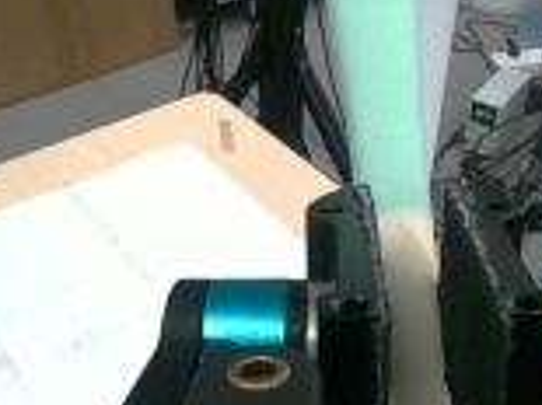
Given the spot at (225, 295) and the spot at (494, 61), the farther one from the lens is the spot at (494, 61).
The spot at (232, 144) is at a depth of 2.7 ft.
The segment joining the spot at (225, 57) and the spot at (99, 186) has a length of 5.6 ft.
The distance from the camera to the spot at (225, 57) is 7.9 ft.
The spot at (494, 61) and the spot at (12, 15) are 4.4 ft apart.
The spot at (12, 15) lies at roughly 6.6 ft from the camera.
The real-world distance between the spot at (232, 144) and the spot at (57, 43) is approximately 4.7 ft.
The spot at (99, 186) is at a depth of 2.5 ft.
